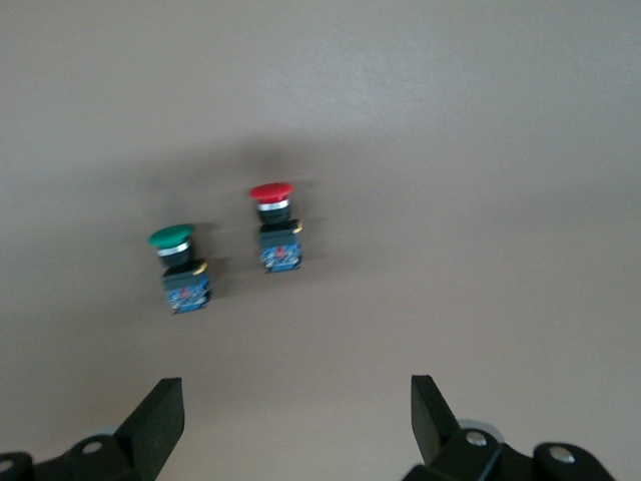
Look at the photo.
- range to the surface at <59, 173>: 0.354 m
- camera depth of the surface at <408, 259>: 0.396 m
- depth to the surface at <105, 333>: 0.406 m
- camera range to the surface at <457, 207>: 0.381 m
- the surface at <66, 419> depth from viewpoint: 0.437 m
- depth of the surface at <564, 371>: 0.448 m
